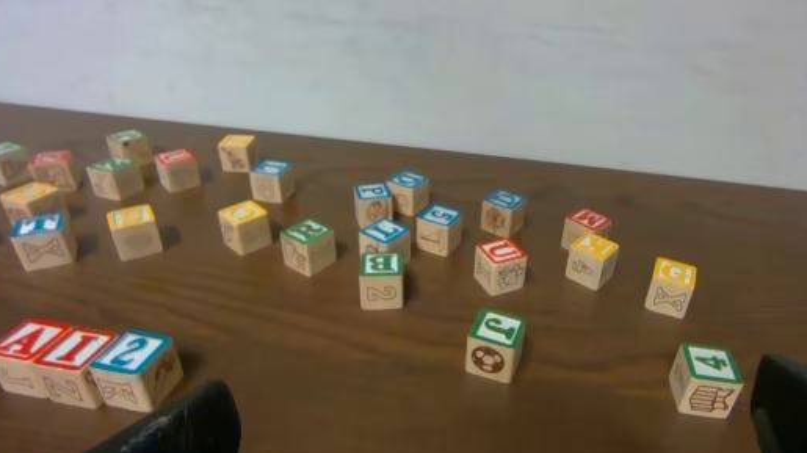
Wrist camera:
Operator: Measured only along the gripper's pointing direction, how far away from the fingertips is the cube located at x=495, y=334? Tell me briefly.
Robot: 18.6 centimeters or so.
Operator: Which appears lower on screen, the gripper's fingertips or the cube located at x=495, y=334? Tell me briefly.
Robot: The gripper's fingertips are lower in the frame.
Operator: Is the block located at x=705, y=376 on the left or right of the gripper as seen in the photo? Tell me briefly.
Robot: Easy: right.
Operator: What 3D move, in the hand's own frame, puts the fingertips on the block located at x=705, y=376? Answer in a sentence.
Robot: Go 13.1 centimeters to the right, 13.0 centimeters down and 16.1 centimeters forward.
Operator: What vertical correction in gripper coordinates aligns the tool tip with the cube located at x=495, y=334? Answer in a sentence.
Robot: The up/down offset of the cube located at x=495, y=334 from the tool axis, in the gripper's frame, is 11.9 centimeters down.
